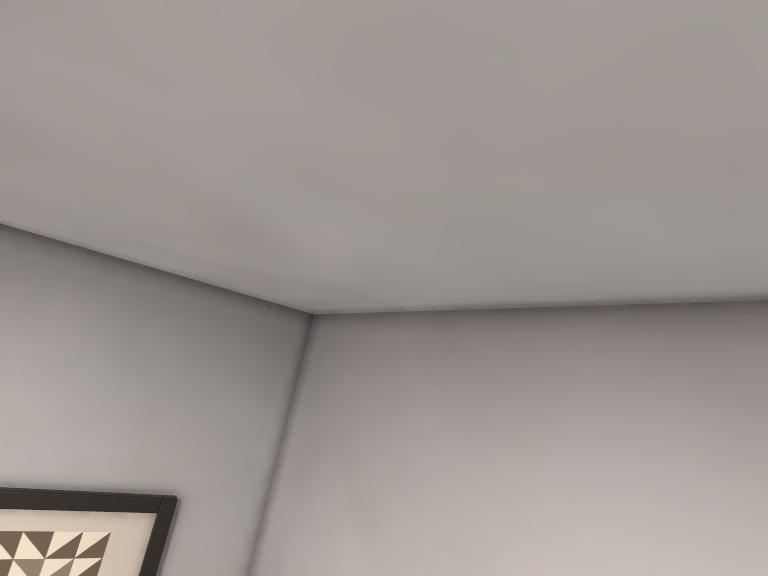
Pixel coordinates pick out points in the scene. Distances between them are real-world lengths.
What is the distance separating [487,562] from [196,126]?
2.042 ft

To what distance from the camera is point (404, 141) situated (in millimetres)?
293

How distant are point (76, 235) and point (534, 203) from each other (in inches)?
35.54

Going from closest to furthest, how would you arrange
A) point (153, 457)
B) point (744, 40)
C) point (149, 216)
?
point (744, 40) < point (149, 216) < point (153, 457)

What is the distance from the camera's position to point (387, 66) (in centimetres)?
22.8

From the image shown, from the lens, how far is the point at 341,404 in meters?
1.03

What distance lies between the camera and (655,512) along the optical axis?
1.497 feet

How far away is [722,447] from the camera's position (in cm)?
42.7

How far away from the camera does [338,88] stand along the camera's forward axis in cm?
25.4

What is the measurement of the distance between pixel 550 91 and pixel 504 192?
11.5 centimetres

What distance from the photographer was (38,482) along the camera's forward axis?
0.94 metres

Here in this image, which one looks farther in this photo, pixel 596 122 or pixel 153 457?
pixel 153 457

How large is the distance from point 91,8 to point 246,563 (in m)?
1.28

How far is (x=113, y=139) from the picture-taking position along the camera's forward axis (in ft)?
1.28

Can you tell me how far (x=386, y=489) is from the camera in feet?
2.67

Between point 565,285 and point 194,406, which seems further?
point 194,406

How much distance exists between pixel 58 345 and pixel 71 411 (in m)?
0.15

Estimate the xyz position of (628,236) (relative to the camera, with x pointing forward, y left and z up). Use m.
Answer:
(0.360, -0.198, 0.042)

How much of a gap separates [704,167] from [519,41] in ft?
0.46

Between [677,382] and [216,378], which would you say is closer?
[677,382]

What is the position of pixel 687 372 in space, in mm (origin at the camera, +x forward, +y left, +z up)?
(470, -320, -89)

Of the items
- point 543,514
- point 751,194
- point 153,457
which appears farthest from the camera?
point 153,457

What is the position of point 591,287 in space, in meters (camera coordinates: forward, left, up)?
(0.509, -0.237, 0.001)
